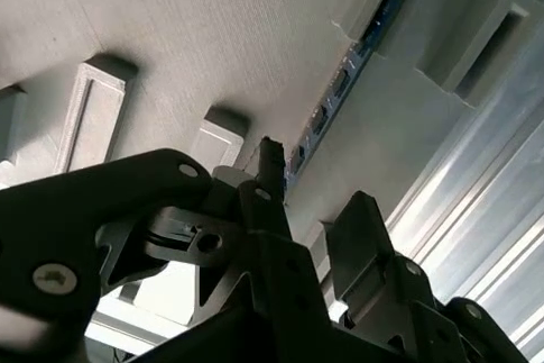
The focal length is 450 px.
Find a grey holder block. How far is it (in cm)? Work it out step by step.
Pixel: (104, 76)
Edge pixels: (69, 110), (119, 125)
Apparent size = sqrt((119 - 69)^2 + (125 - 110)^2) = 52 px
True size: about 1.9 cm
Distance from the camera = focal length * true size / apparent size = 450 * 1.9 / 52 = 16.4 cm
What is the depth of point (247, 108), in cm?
17.6
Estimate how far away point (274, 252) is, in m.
0.092
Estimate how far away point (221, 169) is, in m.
0.133
